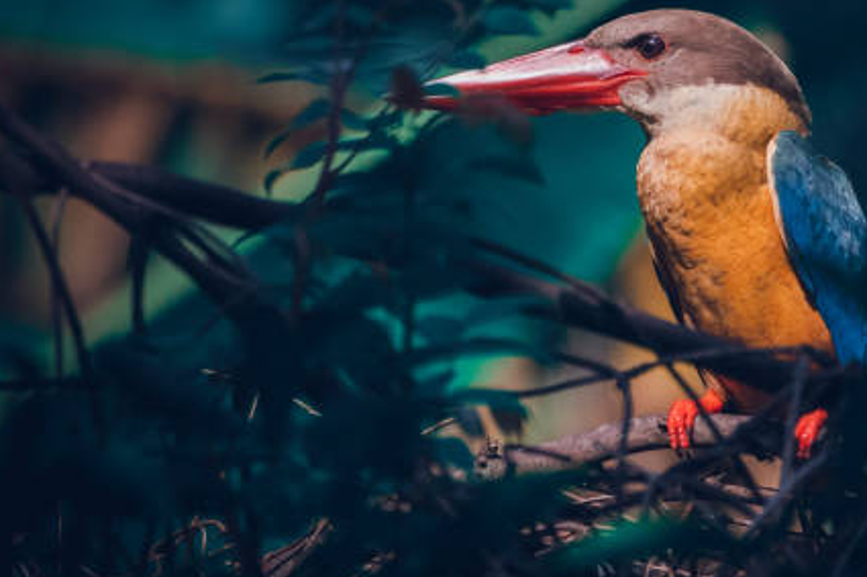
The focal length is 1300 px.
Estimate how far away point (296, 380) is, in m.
0.368
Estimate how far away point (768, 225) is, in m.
0.506
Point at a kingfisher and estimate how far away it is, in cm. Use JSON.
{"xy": [715, 188], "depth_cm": 50.0}
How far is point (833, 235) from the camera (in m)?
0.505
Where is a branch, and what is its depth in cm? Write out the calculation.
Location: (594, 445)
Edges: (474, 465), (753, 418)
Size in pixels = √((753 - 474)² + (465 - 418)²) = 283 px
Real size ≈ 9.9 cm
Distance = focal length × real size / size in pixels = 1300 × 9.9 / 283 = 45.5 cm
